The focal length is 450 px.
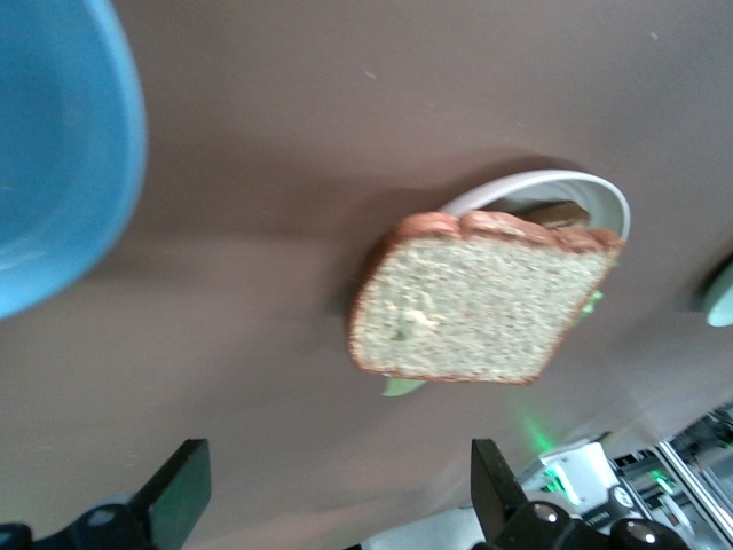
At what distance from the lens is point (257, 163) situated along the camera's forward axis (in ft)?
0.646

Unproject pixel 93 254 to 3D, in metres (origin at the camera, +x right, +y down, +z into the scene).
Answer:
(-0.107, -0.010, 0.169)

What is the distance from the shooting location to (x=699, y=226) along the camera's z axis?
394 mm

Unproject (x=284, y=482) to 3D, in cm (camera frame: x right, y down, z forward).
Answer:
(-9.7, 22.9, 49.8)

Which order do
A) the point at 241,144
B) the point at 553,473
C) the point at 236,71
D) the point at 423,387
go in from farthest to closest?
the point at 553,473 > the point at 423,387 > the point at 241,144 > the point at 236,71

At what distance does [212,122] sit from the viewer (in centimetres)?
17.6

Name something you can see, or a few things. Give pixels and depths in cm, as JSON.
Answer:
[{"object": "sandwich", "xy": [481, 305], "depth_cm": 25.2}]

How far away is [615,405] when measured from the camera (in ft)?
2.631

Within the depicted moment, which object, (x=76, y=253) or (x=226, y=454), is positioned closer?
(x=76, y=253)

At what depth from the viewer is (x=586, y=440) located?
0.954 meters

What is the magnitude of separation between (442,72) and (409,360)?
159 mm

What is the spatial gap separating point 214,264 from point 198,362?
0.289 feet

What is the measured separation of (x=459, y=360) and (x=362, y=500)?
479 mm

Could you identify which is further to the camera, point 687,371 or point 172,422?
point 687,371

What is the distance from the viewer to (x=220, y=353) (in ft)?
0.943

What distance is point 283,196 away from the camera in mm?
215

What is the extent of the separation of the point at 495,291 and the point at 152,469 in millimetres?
318

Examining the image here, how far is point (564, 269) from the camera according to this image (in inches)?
9.51
